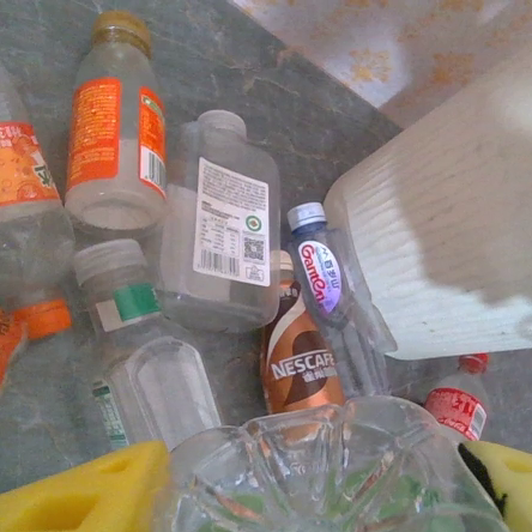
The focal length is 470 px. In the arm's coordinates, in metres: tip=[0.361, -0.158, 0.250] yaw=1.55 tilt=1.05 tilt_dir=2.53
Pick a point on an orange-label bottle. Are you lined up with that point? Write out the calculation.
Orange-label bottle: at (112, 133)
Going straight down, the gripper lands at: (321, 463)
Gap right in the image ≈ -0.003 m
Gap up in the image ≈ 0.183 m
Image right, in the arm's axes = (cos(yaw), sin(yaw)) = (cos(1.55), sin(1.55)) = (0.021, 1.000)
Image up, in the arm's axes = (-sin(yaw), cos(yaw)) = (-1.000, 0.021)
Move = gap right · image right + gap up · image up = -0.003 · (0.021, 1.000) + 0.183 · (-1.000, 0.021) = (-0.183, 0.001) m
Goal = tip + move = (0.361, -0.158) + (-0.183, 0.001) = (0.178, -0.157) m
Length of the move = √((-0.183)² + 0.001²) = 0.183 m
Lined up (within 0.02 m)? 0.183 ≥ 0.02, so no
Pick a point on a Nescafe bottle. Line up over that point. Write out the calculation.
Nescafe bottle: at (303, 361)
Going straight down, the gripper lands at: (321, 463)
Gap right in the image ≈ 0.153 m (measured parallel to the ground, though from here the point appears left of the landing spot)
Gap up in the image ≈ 0.070 m
Image right, in the arm's axes = (cos(yaw), sin(yaw)) = (cos(1.55), sin(1.55)) = (0.021, 1.000)
Image up, in the arm's axes = (-sin(yaw), cos(yaw)) = (-1.000, 0.021)
Move = gap right · image right + gap up · image up = 0.153 · (0.021, 1.000) + 0.070 · (-1.000, 0.021) = (-0.067, 0.154) m
Goal = tip + move = (0.361, -0.158) + (-0.067, 0.154) = (0.294, -0.004) m
Length of the move = √((-0.067)² + 0.154²) = 0.168 m
Lined up already (within 0.02 m)? 0.168 ≥ 0.02, so no
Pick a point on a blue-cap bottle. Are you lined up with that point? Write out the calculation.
Blue-cap bottle: at (327, 282)
Going straight down, the gripper lands at: (321, 463)
Gap right in the image ≈ 0.180 m
Gap up in the image ≈ 0.139 m
Image right, in the arm's axes = (cos(yaw), sin(yaw)) = (cos(1.55), sin(1.55)) = (0.021, 1.000)
Image up, in the arm's axes = (-sin(yaw), cos(yaw)) = (-1.000, 0.021)
Move = gap right · image right + gap up · image up = 0.180 · (0.021, 1.000) + 0.139 · (-1.000, 0.021) = (-0.135, 0.183) m
Goal = tip + move = (0.361, -0.158) + (-0.135, 0.183) = (0.226, 0.025) m
Length of the move = √((-0.135)² + 0.183²) = 0.227 m
Lined up (within 0.02 m)? 0.227 ≥ 0.02, so no
